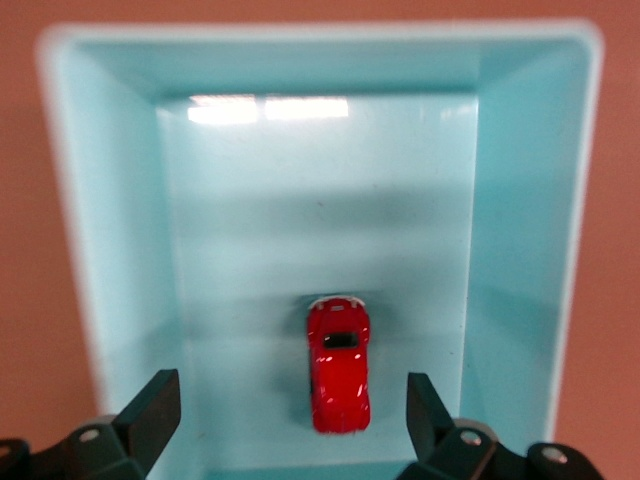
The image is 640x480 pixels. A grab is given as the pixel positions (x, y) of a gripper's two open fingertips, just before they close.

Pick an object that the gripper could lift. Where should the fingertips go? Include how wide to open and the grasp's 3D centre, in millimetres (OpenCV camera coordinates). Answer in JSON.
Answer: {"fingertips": [[369, 14], [370, 92]], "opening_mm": 39, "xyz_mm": [25, -99, 204]}

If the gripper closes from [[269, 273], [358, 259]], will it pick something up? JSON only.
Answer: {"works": false, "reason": "misses"}

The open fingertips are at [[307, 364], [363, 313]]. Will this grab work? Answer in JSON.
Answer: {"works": false, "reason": "too_narrow"}

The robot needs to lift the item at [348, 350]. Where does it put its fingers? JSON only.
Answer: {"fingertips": [[294, 360], [376, 356]]}

